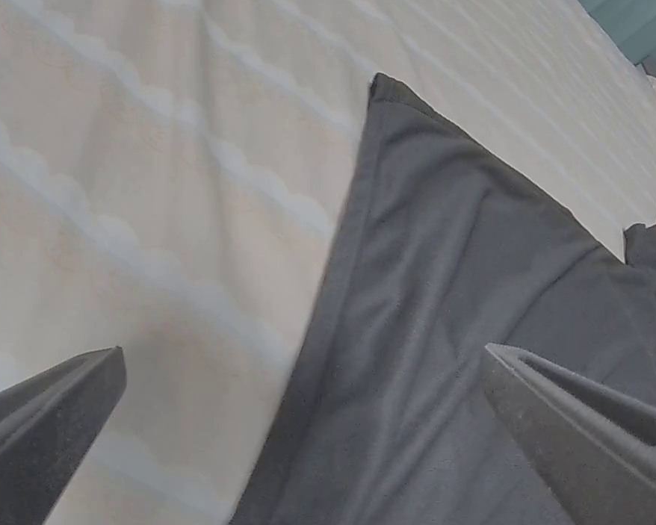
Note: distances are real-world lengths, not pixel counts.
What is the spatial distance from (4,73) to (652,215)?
827 mm

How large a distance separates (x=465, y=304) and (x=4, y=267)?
25.5 centimetres

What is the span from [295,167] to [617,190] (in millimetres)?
519

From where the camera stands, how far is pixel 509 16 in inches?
20.33

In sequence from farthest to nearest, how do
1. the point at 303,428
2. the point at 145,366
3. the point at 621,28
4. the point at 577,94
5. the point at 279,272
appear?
the point at 621,28
the point at 577,94
the point at 279,272
the point at 303,428
the point at 145,366

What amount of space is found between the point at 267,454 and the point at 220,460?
21 millimetres

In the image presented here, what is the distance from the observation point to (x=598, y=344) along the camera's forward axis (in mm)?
333

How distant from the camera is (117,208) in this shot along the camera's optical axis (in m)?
0.168

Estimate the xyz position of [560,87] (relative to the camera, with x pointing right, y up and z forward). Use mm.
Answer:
(366, 250, 511)

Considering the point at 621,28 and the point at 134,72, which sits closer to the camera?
the point at 134,72

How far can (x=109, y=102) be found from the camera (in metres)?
0.176

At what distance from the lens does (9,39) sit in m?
0.150

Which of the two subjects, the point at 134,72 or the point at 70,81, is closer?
the point at 70,81

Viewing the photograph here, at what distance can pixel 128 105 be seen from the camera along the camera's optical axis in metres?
0.181

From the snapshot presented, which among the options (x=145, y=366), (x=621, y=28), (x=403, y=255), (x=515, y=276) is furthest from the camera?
(x=621, y=28)

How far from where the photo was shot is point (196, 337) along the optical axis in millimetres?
173

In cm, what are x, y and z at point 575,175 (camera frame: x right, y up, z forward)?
(30.3, 9.1, 42.4)

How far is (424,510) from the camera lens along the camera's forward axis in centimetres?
19.9

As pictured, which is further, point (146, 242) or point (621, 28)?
point (621, 28)

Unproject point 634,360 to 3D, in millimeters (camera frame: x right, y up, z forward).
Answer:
(325, -120, 365)

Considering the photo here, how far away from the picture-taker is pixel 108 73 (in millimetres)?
178

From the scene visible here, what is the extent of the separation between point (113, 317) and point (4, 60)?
0.498 ft

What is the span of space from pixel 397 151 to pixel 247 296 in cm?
14.3
